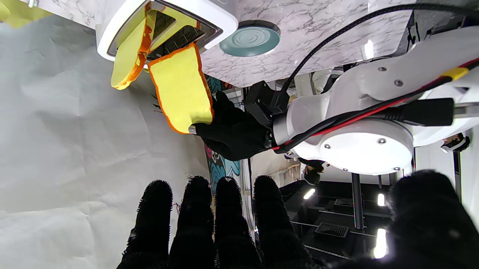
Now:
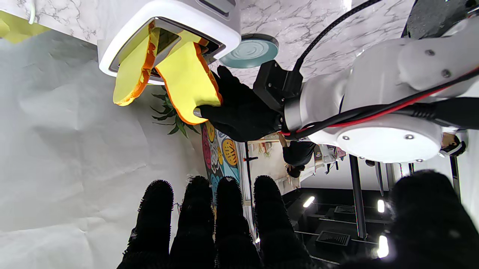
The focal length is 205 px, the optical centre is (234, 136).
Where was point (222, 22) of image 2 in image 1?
[218, 5]
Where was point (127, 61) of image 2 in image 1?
[125, 44]
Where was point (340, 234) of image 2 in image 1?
[339, 226]
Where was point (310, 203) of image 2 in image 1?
[310, 195]
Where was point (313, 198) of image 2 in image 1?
[313, 190]
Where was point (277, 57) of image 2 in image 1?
[279, 46]
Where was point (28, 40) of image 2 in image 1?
[29, 25]
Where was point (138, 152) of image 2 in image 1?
[139, 139]
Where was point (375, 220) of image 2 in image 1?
[375, 213]
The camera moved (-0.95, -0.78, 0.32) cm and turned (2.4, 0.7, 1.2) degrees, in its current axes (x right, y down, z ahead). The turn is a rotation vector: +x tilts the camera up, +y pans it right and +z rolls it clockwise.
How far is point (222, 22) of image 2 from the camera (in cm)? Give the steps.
In image 1: (218, 5)
Lens distortion: small
Without the rotation = (218, 5) rotated by (-2.4, -0.7, -1.2) degrees = (213, 17)
Shift in x = 213 − 222 = -9 px, too small to triangulate
Estimated depth ≈ 23.0 cm
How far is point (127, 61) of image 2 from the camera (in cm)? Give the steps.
In image 1: (125, 44)
Lens distortion: small
Without the rotation = (125, 44) rotated by (-2.4, -0.7, -1.2) degrees = (122, 56)
Shift in x = 122 − 127 = -5 px, too small to triangulate
Estimated depth ≈ 28.1 cm
